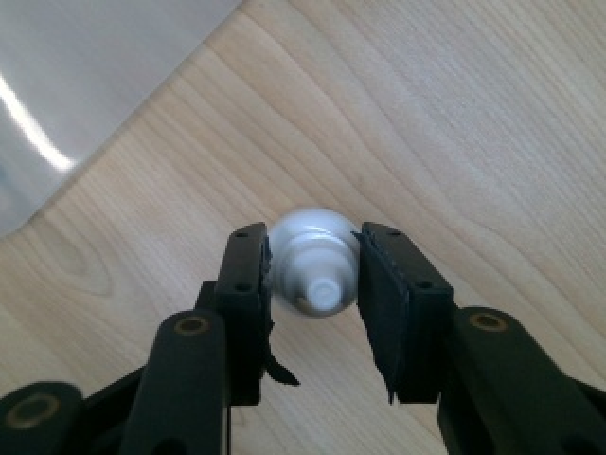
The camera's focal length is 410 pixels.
Operator: Could you estimate how far the surface at (239, 268) is from the camera? Report lengths in millimetres. Answer in a sentence.
Robot: From the viewpoint of this photo, the surface at (239, 268) is 82 mm away.
Operator: Please compute the straight-line distance between the surface at (180, 21) and the surface at (330, 273). Report lengths in millimetres. Answer in a sentence.
Robot: Taking depth into account, the surface at (180, 21) and the surface at (330, 273) are 119 mm apart.
Operator: Can you tell how far the surface at (459, 40) is from the camera? Report lengths in millimetres. Answer in a sentence.
Robot: From where the picture was taken, the surface at (459, 40) is about 157 mm away.
Operator: Range to the surface at (180, 21)? Report lengths in millimetres. Answer in a sentence.
Robot: The surface at (180, 21) lies at roughly 153 mm from the camera.
Operator: What's the range from the camera to the surface at (6, 198)? Report lengths in millimetres. Answer in a sentence.
Robot: The distance from the camera to the surface at (6, 198) is 157 mm.
Operator: How far does the camera sit from the surface at (61, 232)? Report lengths in millimetres. Answer in a sentence.
Robot: The camera's distance to the surface at (61, 232) comes out to 158 mm.
Operator: Which lies at a shorter distance from the camera: the surface at (285, 88) or the surface at (330, 273)? Answer in a sentence.
Robot: Comparing how far the surface at (285, 88) and the surface at (330, 273) are from the camera, the nearer is the surface at (330, 273).
